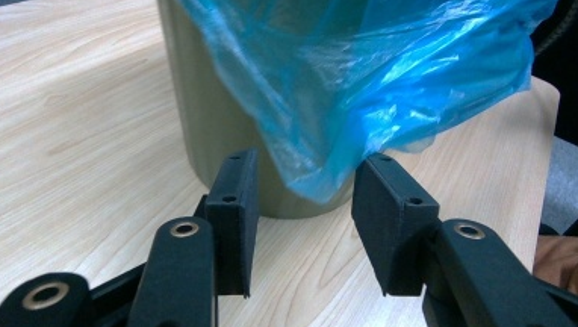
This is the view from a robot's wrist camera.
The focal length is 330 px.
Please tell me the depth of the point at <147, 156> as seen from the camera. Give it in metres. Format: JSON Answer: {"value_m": 0.266}
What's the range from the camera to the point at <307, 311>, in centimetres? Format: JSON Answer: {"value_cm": 20.6}
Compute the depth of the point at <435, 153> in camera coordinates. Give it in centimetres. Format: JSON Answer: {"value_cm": 33.2}
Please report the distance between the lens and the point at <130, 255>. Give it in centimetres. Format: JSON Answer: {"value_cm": 21.0}
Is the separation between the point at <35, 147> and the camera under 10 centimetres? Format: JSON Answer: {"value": false}
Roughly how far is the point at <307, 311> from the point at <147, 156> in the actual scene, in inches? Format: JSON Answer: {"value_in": 6.8}
